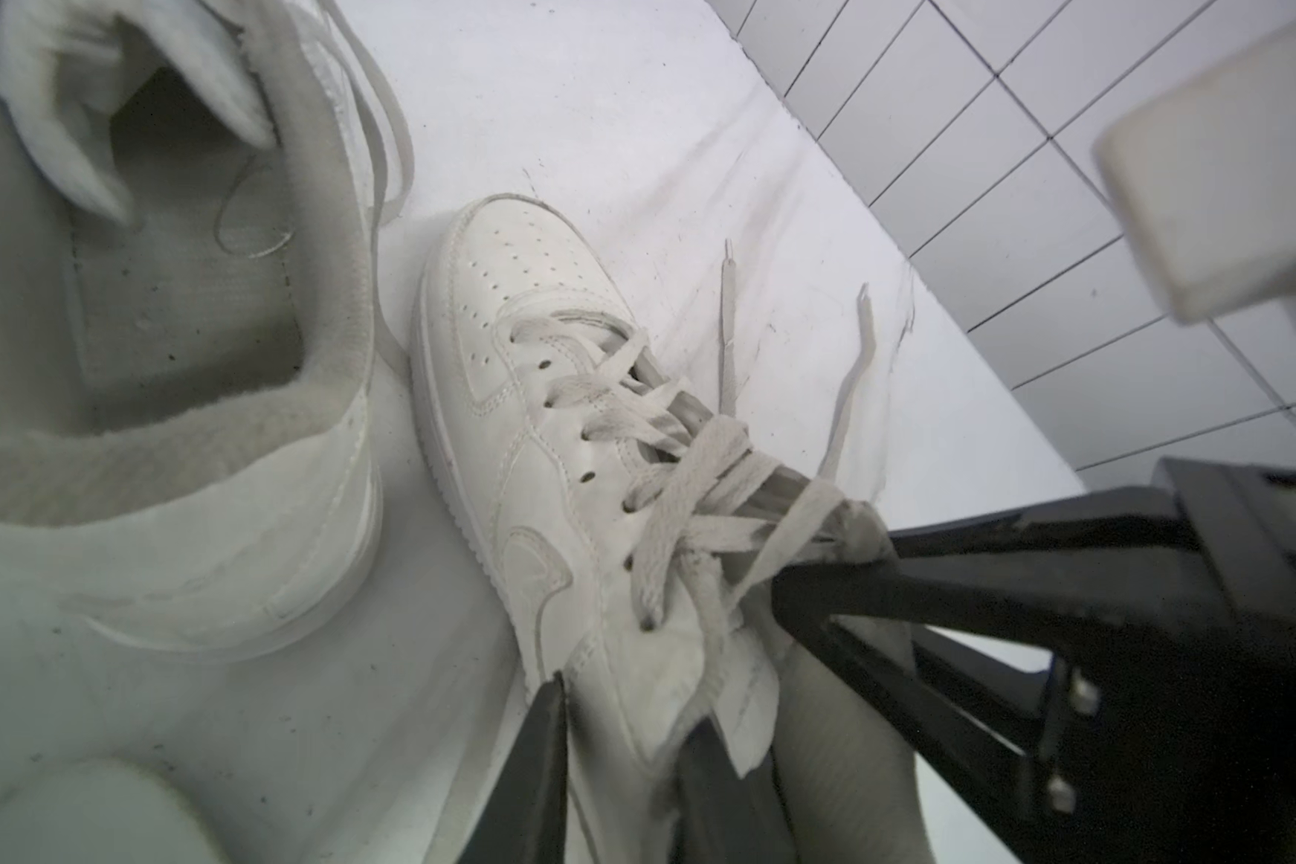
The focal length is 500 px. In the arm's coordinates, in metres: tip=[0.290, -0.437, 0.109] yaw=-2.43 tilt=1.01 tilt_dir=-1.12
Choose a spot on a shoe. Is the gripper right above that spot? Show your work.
Shoe: pixel (532, 404)
Spot straight below the gripper: (603, 702)
Gap right in the picture ~ -0.011 m
Gap up in the picture ~ 0.073 m
Picture right, in the arm's axes = (cos(yaw), sin(yaw)) = (cos(-2.43), sin(-2.43)) = (-0.757, -0.653)
Picture up, in the arm's axes = (-sin(yaw), cos(yaw)) = (0.653, -0.757)
Move = gap right * picture right + gap up * picture up = -0.011 * (-0.757, -0.653) + 0.073 * (0.653, -0.757) = (0.056, -0.048) m
Target = tip + move = (0.290, -0.437) + (0.056, -0.048) = (0.346, -0.485) m
Length of the move = sqrt(0.056**2 + (-0.048)**2) = 0.074 m
Lined up (within 0.02 m)? 0.074 >= 0.02, so no
